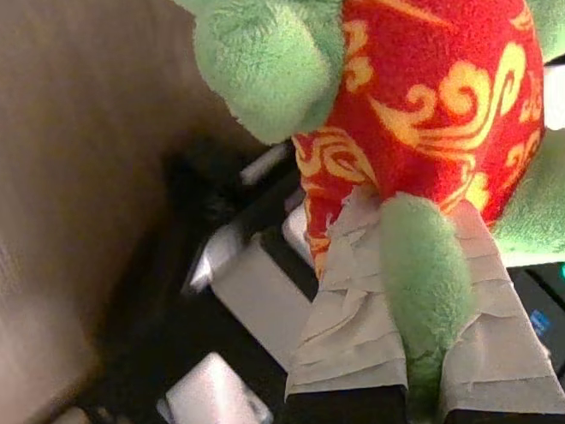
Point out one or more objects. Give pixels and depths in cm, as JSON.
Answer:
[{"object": "bright green frog toy", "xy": [437, 82], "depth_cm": 11.1}]

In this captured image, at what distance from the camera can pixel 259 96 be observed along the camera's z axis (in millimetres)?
114

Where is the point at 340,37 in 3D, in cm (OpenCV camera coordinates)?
(1.2, -3.6, 11.6)

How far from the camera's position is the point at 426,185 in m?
0.116

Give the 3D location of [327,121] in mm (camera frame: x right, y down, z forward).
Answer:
(11, -20, 126)

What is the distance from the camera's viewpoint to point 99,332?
76.5cm

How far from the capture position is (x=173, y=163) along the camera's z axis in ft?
2.546

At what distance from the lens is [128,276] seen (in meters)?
0.778

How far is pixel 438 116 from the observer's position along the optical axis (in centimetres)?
11.3

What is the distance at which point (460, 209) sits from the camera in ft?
0.392

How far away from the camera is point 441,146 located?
0.114 meters
